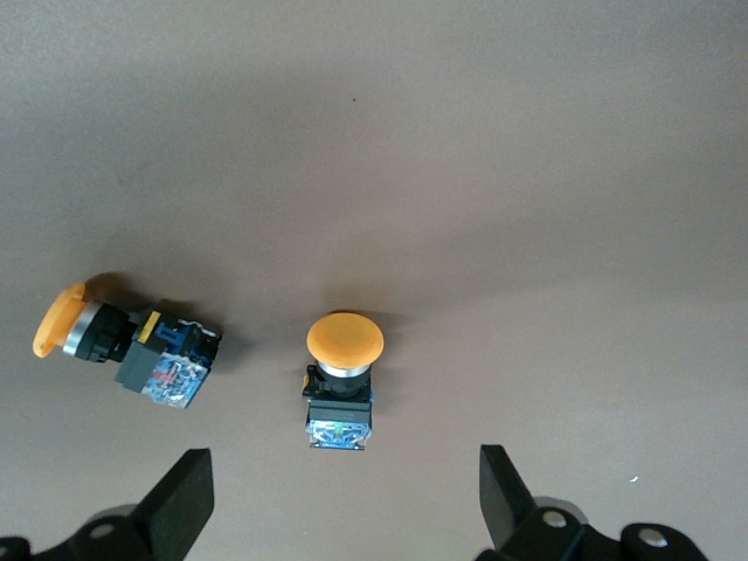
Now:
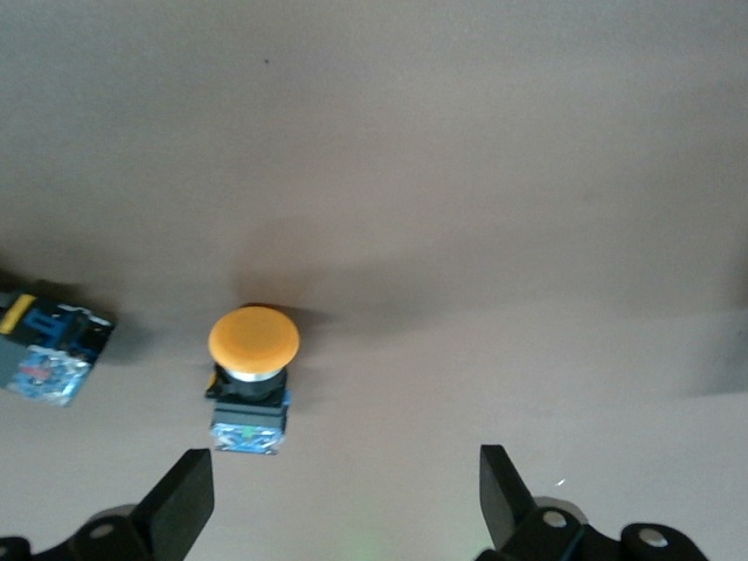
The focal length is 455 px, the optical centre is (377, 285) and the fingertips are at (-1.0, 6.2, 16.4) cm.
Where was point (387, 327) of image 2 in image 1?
[459, 325]
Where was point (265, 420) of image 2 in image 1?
[355, 415]
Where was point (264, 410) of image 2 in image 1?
[354, 406]
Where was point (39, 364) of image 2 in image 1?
[168, 369]
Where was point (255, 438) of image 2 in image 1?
[345, 434]
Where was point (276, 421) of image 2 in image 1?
[364, 416]
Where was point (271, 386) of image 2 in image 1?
[360, 383]
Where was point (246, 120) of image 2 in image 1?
[335, 150]
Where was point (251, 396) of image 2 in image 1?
[343, 393]
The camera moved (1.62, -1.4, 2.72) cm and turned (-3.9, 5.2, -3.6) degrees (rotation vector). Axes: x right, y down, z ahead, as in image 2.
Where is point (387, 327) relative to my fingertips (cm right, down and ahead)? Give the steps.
Same point in image 1: (459, 325)
Lens distortion: small
Without the rotation = (459, 325) rotated by (3.9, -5.2, 3.6) degrees = (415, 297)
Shift in y = 297 - 327 = -30 px
Pixels from centre = 297 - 285 = 12 px
Depth = (focal length * move down - pixels from centre * move ahead) / shift = (455 * (-1.4) - 12 * 2.72) / (-30) = (-637 - 32.64) / (-30) = -669.64 / (-30) = 22.3 cm
Right of the camera = (x - centre x) * depth / focal length = (387 - 377) * 22.3 / 455 = 0.5 cm
Down from the camera = (y - centre y) * depth / focal length = (327 - 285) * 22.3 / 455 = 2.1 cm
Offset = (right, down, depth) - fingertips = (0.5, 2.1, 22.3) - (-1.0, 6.2, 16.4) = (1.5, -4.1, 5.9) cm
If I closed now, would that point be between the fingertips? no
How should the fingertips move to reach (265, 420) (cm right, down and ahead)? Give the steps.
Same point in image 1: (355, 415)
Lens distortion: small
Without the rotation = (355, 415) rotated by (3.9, -5.2, 3.6) degrees = (307, 380)
Shift in x = 307 - 265 = 42 px
Pixels from centre = 307 - 377 = -70 px
Depth = (focal length * move right - pixels from centre * move ahead) / shift = (455 * 1.62 - (-70) * 2.72) / 42 = (737.1 - (-190.4)) / 42 = 927.5 / 42 = 22.1 cm
Right of the camera = (x - centre x) * depth / focal length = (265 - 377) * 22.1 / 455 = -5.4 cm
Down from the camera = (y - centre y) * depth / focal length = (420 - 285) * 22.1 / 455 = 6.6 cm
Offset = (right, down, depth) - fingertips = (-5.4, 6.6, 22.1) - (-1.0, 6.2, 16.4) = (-4.4, 0.4, 5.7) cm
If I closed now, would that point be between the fingertips? no
